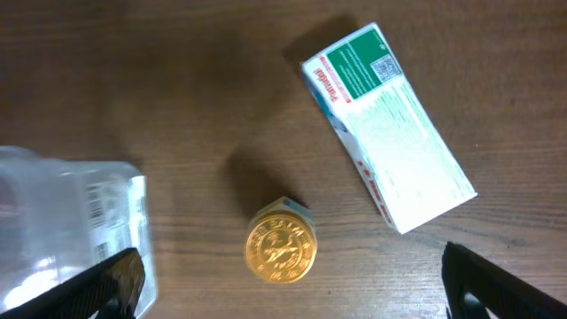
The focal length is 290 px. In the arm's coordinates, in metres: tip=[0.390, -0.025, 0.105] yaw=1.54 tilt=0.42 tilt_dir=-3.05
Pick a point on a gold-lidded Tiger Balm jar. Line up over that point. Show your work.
Gold-lidded Tiger Balm jar: pixel (282, 240)
Spot straight below the gripper: (287, 222)
Gap right in the image ≈ -0.003 m
Gap up in the image ≈ -0.011 m
Image right, in the arm's axes = (cos(yaw), sin(yaw)) = (cos(1.54), sin(1.54)) = (0.031, 1.000)
Image up, in the arm's axes = (-sin(yaw), cos(yaw)) = (-1.000, 0.031)
Move = gap right × image right + gap up × image up = -0.003 × (0.031, 1.000) + (-0.011) × (-1.000, 0.031) = (0.011, -0.003) m
New position = tip + move = (0.390, -0.025) + (0.011, -0.003) = (0.401, -0.028) m
Length of the move = √(0.011² + (-0.003)²) = 0.011 m
Already lined up (within 0.02 m)? 0.011 < 0.02, so yes
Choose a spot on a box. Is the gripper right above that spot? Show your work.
Box: pixel (418, 184)
Spot straight below the gripper: (287, 222)
Gap right in the image ≈ 0.076 m
Gap up in the image ≈ 0.018 m
Image right, in the arm's axes = (cos(yaw), sin(yaw)) = (cos(1.54), sin(1.54)) = (0.031, 1.000)
Image up, in the arm's axes = (-sin(yaw), cos(yaw)) = (-1.000, 0.031)
Move = gap right × image right + gap up × image up = 0.076 × (0.031, 1.000) + 0.018 × (-1.000, 0.031) = (-0.016, 0.077) m
New position = tip + move = (0.390, -0.025) + (-0.016, 0.077) = (0.374, 0.052) m
Length of the move = √((-0.016)² + 0.077²) = 0.079 m
Lined up (within 0.02 m)? 0.079 ≥ 0.02, so no
